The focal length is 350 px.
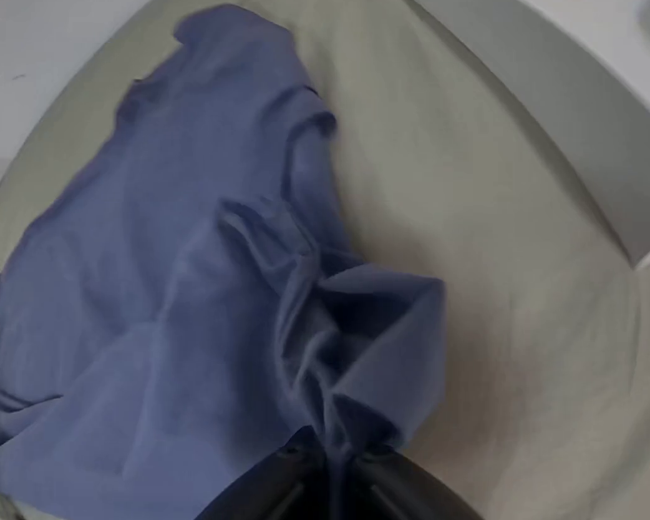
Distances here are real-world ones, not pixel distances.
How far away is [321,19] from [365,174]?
179mm

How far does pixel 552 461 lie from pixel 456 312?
65mm

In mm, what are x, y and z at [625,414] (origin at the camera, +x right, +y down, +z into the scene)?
(100, 50, 82)

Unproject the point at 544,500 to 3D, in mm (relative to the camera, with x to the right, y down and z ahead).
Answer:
(73, 79, 85)

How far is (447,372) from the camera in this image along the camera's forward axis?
0.394ft

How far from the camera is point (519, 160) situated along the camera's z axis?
13.7 cm

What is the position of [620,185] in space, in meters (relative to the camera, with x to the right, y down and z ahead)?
(0.106, -0.029, 0.097)

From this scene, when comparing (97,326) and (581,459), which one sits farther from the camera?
(97,326)

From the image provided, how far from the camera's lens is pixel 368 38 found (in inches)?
8.40

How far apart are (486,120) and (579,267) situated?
83 millimetres

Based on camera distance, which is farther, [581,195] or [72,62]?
[72,62]

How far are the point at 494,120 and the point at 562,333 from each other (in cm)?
10.3

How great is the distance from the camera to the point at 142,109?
334 millimetres

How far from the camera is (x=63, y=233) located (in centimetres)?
31.7

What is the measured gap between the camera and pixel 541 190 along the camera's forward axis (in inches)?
5.01

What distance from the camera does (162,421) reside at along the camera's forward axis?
16.7 centimetres

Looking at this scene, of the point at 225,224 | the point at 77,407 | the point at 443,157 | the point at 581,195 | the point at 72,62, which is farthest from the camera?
the point at 72,62

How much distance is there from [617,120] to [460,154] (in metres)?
0.074

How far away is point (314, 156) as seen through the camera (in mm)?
185

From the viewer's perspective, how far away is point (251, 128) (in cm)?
21.9

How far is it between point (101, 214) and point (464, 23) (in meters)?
0.319

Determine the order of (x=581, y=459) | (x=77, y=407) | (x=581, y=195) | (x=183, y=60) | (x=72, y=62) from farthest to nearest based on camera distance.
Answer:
(x=72, y=62)
(x=183, y=60)
(x=77, y=407)
(x=581, y=195)
(x=581, y=459)

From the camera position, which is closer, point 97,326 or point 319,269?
point 319,269
